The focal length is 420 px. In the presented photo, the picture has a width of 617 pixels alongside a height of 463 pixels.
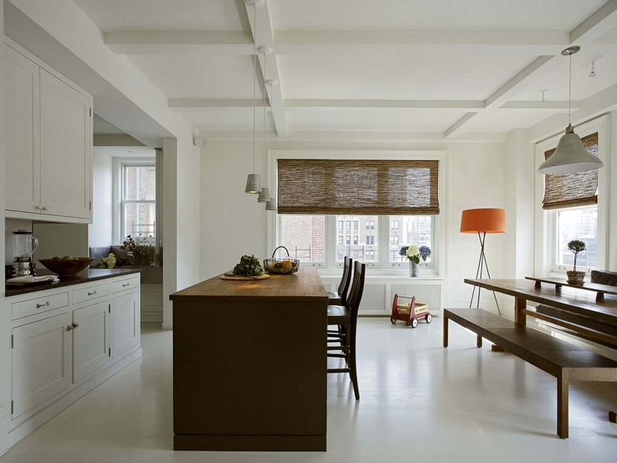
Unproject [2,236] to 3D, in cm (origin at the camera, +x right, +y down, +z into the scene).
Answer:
(-161, 3, 220)

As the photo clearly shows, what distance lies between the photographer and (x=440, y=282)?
6.07 m

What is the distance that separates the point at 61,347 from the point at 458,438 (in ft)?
8.38

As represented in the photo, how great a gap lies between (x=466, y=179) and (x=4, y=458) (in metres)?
5.94

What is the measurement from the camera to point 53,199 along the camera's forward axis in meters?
3.09

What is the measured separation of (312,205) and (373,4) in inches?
139

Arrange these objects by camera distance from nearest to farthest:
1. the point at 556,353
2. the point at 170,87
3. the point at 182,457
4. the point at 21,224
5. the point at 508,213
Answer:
the point at 182,457 → the point at 556,353 → the point at 21,224 → the point at 170,87 → the point at 508,213

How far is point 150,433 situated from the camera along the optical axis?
8.06ft

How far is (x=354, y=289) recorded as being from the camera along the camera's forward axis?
320 centimetres

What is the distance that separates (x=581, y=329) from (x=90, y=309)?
371 centimetres

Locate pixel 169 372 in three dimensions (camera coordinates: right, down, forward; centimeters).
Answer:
(-119, 121, 357)

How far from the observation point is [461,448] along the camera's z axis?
233cm

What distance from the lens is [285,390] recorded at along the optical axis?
2.28 metres

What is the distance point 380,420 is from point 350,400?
369mm

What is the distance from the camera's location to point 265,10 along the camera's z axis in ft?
9.13

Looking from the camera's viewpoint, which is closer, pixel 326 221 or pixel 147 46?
pixel 147 46

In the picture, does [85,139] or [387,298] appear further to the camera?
[387,298]

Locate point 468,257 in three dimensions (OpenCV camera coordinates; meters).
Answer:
(2.35, 0.38, 6.18)

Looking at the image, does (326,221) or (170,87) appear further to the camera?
(326,221)

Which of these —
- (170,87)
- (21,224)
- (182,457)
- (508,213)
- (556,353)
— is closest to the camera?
(182,457)

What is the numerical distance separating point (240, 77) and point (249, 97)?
0.61 m

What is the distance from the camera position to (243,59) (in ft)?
12.0

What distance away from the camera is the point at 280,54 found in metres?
3.34
